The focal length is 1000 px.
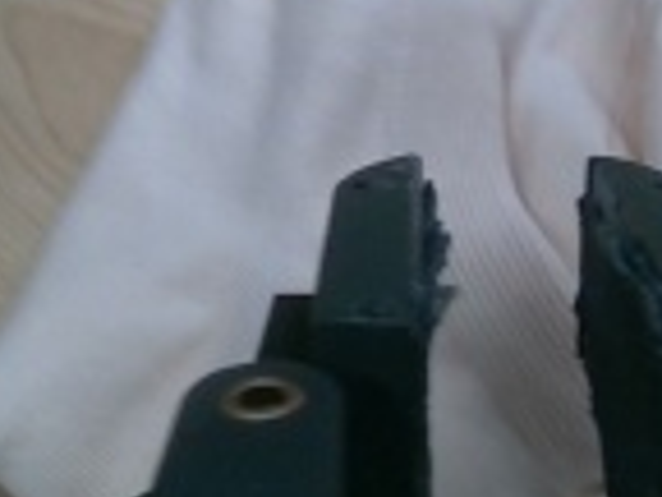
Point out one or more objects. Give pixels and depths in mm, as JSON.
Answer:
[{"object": "cloth", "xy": [268, 172], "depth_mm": 149}]

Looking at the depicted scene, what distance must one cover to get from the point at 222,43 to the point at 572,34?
56mm

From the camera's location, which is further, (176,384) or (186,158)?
(186,158)

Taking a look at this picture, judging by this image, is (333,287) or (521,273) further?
(521,273)

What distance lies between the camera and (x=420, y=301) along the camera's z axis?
8.0 cm

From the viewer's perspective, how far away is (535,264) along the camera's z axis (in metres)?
0.134

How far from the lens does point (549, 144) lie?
14.2 cm

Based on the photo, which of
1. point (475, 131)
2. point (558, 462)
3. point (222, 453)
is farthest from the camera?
point (475, 131)

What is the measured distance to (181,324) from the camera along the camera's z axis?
5.37 inches

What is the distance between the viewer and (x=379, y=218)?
0.295 ft

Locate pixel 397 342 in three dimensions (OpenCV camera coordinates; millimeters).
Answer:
(5, 7, 75)

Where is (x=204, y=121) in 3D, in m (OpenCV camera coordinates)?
(-0.019, -0.020, 0.155)

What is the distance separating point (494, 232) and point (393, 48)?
4.0 centimetres

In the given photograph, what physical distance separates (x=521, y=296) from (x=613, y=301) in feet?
0.166

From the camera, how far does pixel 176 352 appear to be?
132 millimetres

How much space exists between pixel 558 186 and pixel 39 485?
2.99 inches

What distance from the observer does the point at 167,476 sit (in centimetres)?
6.5

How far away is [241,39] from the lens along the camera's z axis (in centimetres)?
16.2
